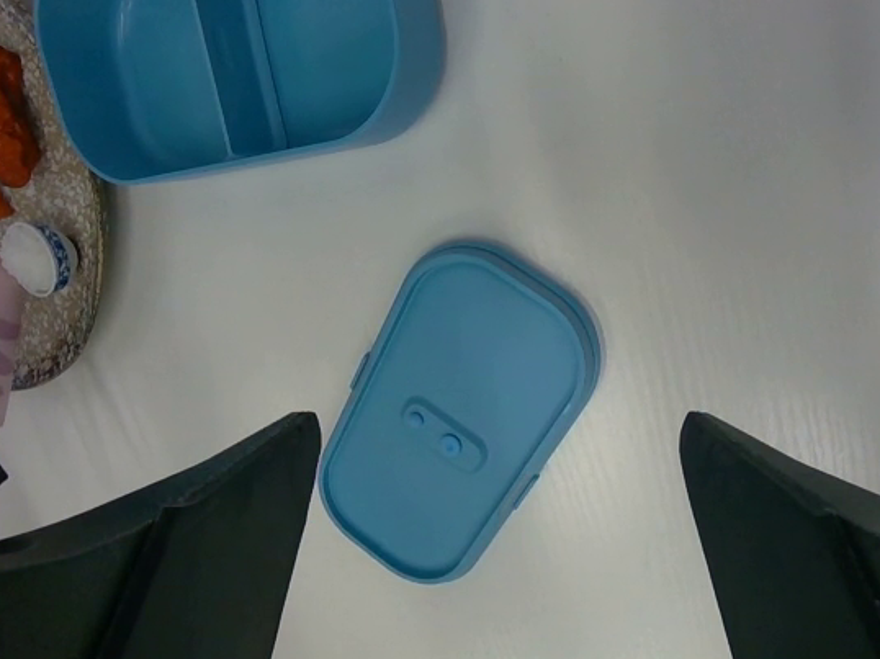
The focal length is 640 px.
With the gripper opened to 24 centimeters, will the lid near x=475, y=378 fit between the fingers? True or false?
True.

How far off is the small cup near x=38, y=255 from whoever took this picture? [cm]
34.2 centimeters.

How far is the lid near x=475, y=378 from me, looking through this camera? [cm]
29.8 centimeters.

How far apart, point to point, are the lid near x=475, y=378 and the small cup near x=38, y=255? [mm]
251 millimeters.

